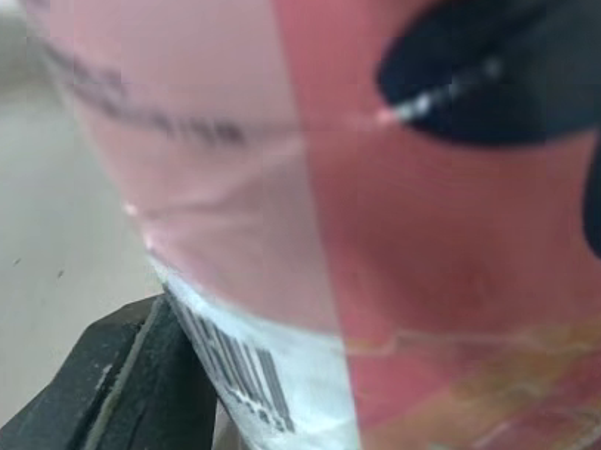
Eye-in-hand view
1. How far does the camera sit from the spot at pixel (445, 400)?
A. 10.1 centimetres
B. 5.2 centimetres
B
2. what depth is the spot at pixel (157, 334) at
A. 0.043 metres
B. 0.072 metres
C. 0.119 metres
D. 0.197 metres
B
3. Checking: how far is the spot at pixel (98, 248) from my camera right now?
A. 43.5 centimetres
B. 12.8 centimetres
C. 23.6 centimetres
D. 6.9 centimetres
B
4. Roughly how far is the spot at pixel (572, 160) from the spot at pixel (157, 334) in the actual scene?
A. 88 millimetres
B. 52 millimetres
B
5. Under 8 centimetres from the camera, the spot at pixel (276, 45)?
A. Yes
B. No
A
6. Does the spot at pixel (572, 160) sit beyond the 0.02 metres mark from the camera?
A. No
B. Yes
B
